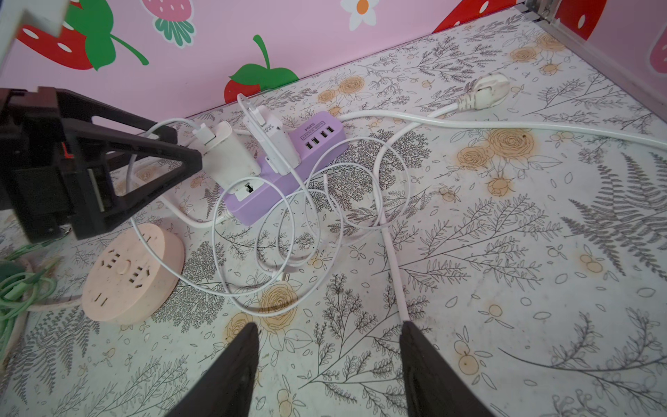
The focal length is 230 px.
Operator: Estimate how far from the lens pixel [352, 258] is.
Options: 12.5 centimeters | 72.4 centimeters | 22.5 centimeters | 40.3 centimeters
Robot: 22.5 centimeters
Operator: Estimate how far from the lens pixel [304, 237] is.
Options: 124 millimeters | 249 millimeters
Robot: 249 millimeters
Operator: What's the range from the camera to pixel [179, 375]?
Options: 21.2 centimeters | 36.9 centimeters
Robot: 21.2 centimeters
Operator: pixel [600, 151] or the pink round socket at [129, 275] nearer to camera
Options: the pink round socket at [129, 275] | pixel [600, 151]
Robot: pixel [600, 151]
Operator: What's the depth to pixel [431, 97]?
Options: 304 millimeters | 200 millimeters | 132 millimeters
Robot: 304 millimeters
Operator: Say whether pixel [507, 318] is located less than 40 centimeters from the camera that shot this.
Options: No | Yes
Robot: Yes
